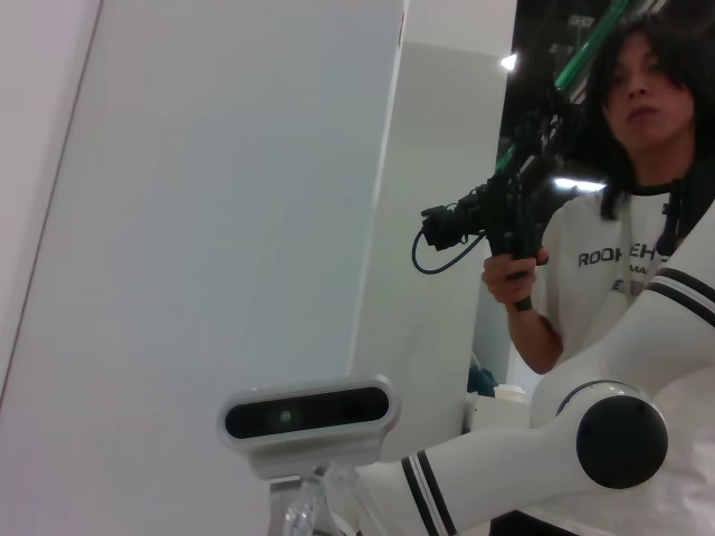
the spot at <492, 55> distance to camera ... 1.988 m.
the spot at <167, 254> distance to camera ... 0.855 m.
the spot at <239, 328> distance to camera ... 0.841 m.
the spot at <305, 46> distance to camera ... 0.887 m.
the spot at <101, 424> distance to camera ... 0.818 m.
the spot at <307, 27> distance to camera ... 0.890 m.
